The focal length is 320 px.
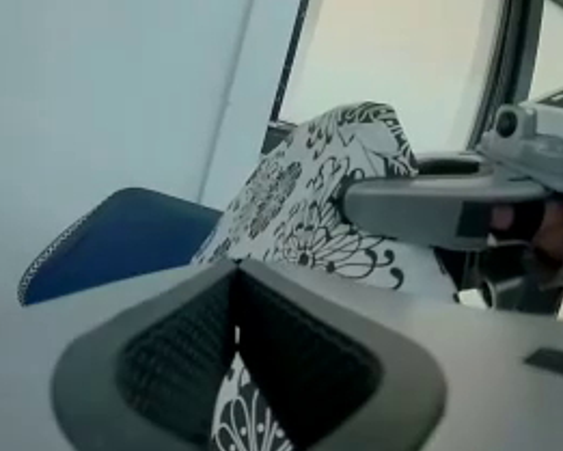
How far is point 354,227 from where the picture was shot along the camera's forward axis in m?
0.18

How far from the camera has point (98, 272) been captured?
1.613ft

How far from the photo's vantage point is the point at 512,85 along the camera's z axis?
991 mm

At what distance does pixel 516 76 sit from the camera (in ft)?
3.19

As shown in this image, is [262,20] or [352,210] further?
[262,20]

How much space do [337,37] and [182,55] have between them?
566 millimetres

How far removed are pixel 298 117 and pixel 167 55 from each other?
525mm

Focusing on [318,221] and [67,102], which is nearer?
[318,221]

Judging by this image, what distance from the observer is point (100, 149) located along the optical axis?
612 millimetres

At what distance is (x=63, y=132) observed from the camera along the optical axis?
0.58 metres

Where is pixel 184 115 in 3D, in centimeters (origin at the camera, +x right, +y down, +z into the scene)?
(-19.6, -21.5, 61.2)

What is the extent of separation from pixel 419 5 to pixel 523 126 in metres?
1.01

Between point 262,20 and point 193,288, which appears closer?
point 193,288

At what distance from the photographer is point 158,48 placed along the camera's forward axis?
21.27 inches

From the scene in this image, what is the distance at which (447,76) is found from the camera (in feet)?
3.36

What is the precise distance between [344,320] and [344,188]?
0.11 meters

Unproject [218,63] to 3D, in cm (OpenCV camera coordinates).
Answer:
(-12.0, -31.3, 57.6)

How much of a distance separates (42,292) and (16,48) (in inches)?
19.89

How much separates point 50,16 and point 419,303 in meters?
0.76

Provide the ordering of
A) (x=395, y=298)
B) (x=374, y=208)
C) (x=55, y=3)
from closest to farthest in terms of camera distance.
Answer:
(x=395, y=298), (x=374, y=208), (x=55, y=3)

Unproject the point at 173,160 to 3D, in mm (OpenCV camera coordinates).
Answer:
(-224, -127, 651)

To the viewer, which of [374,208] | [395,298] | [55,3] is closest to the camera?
[395,298]

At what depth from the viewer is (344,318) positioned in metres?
0.09
